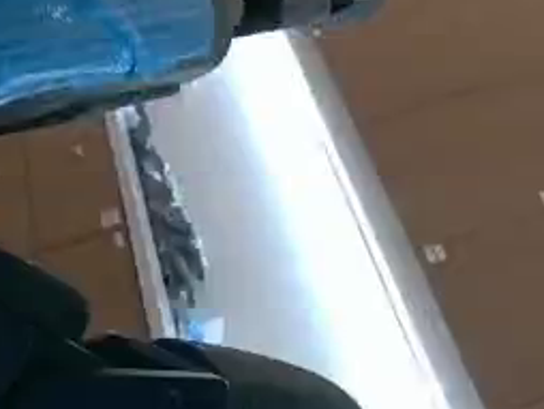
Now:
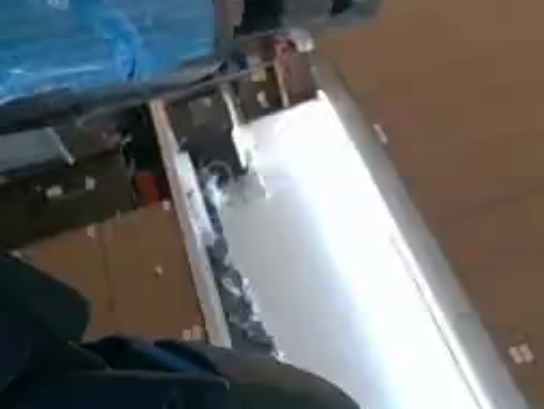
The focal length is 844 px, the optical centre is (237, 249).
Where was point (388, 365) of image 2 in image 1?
[306, 258]
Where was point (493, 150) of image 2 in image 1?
[424, 48]
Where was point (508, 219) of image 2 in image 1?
[433, 119]
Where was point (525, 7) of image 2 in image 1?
out of view
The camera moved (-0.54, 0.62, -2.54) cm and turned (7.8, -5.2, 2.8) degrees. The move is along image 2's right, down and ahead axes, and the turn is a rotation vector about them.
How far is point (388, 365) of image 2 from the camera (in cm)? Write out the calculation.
Same point in image 1: (306, 258)
Lens distortion: small
Without the rotation = (306, 258) rotated by (-7.8, 5.2, -2.8) degrees = (388, 369)
Disparity in y = 369 - 365 = 4 px, too small to triangulate
Depth by eye: about 236.4 cm
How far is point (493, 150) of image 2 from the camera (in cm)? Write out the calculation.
Same point in image 1: (424, 48)
Lens distortion: small
Without the rotation = (424, 48) rotated by (-7.8, 5.2, -2.8) degrees = (493, 152)
Disparity in y = 152 - 150 = 2 px, too small to triangulate
Depth by eye: about 247.1 cm
